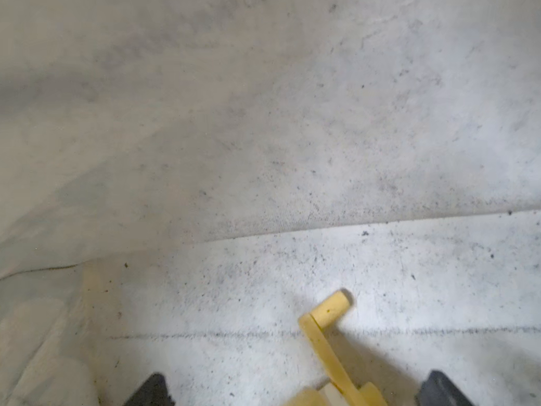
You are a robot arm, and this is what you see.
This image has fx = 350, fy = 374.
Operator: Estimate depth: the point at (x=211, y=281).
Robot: about 200mm
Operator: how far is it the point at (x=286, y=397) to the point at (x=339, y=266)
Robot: about 66mm
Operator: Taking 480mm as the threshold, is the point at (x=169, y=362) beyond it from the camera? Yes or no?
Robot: no
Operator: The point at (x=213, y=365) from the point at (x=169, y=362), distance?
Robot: about 27mm
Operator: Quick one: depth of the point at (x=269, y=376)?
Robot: about 181mm
